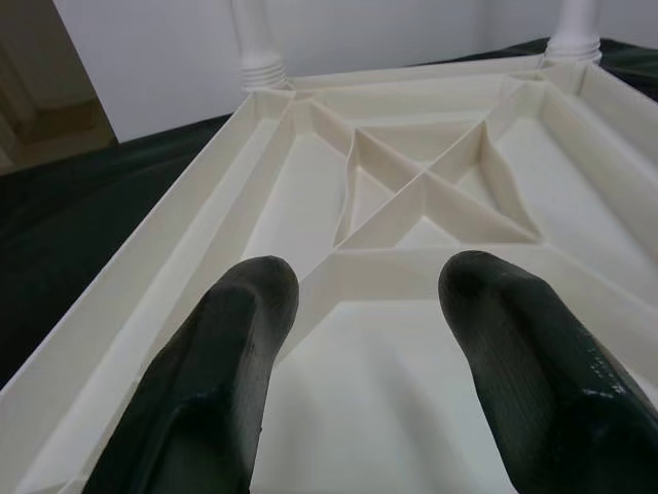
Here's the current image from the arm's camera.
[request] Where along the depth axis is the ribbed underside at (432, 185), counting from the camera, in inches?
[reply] 10.0 inches
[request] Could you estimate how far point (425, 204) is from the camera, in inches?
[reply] 10.1 inches
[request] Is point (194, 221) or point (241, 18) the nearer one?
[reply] Point (194, 221)
